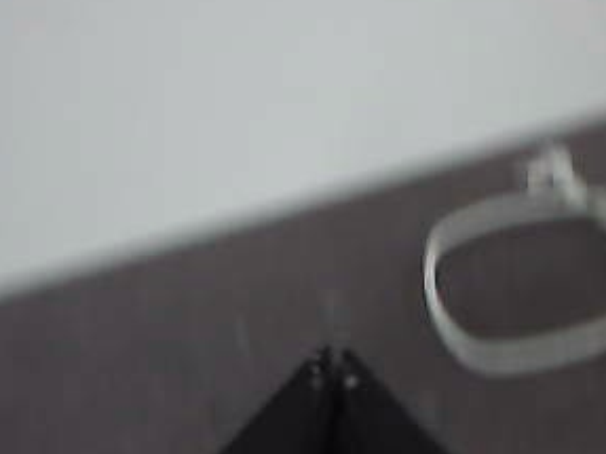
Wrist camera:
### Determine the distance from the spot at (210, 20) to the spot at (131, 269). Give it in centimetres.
21.6

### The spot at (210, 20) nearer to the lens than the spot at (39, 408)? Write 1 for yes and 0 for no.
0

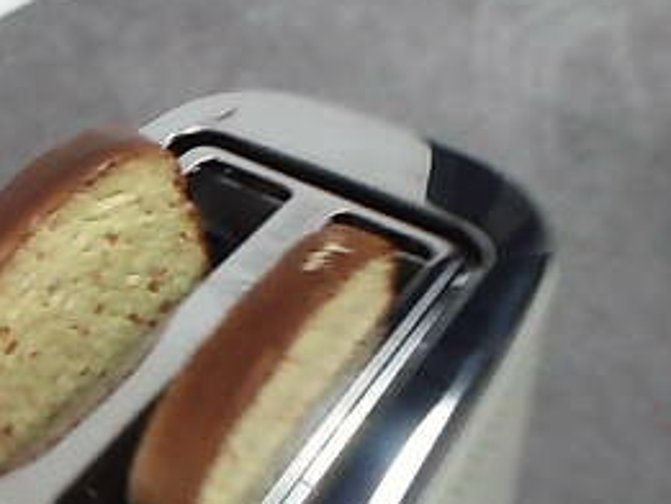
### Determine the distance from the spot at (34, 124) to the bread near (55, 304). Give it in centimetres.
43.5

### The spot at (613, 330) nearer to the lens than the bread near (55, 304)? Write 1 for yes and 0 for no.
0

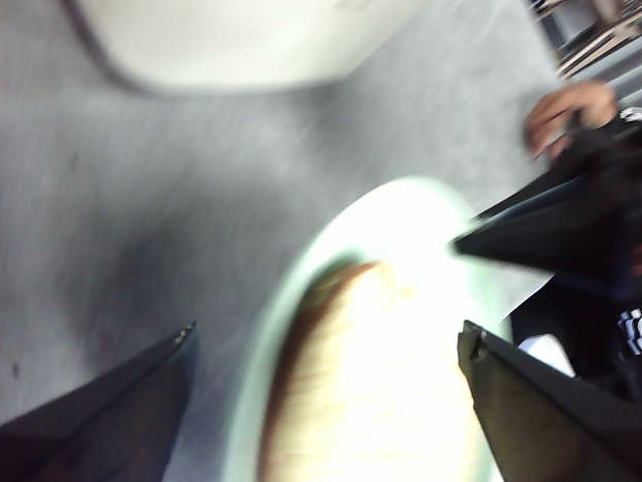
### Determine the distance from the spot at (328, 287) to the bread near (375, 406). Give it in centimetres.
4.4

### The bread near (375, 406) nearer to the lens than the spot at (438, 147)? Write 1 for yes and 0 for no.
1

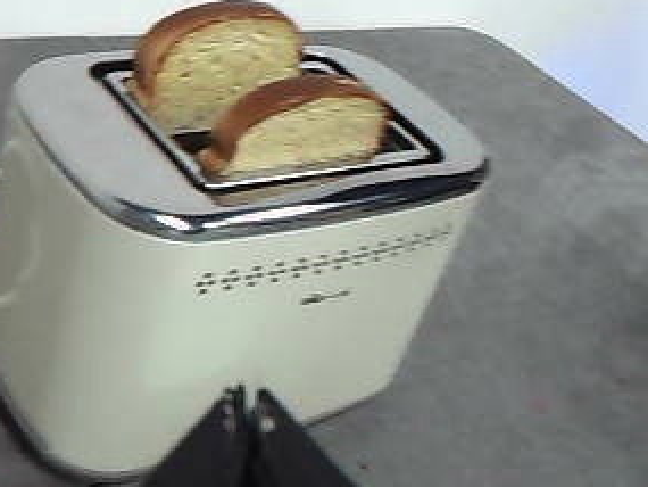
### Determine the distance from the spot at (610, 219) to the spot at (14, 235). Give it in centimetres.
62.9

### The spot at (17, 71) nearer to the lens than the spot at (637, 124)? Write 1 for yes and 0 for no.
1

